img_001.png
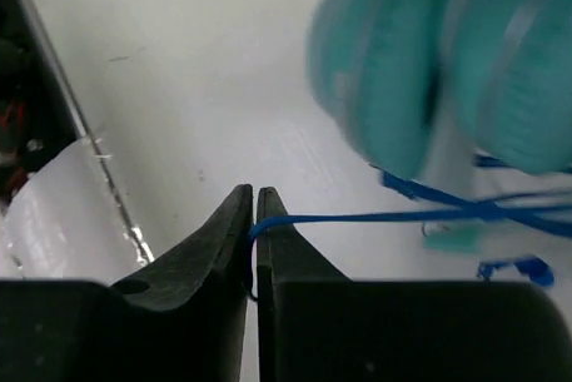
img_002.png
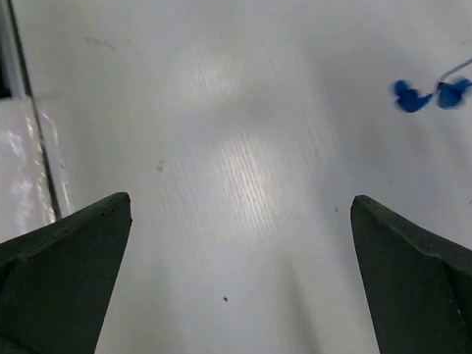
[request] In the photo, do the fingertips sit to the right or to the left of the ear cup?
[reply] left
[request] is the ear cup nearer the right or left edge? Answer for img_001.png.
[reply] right
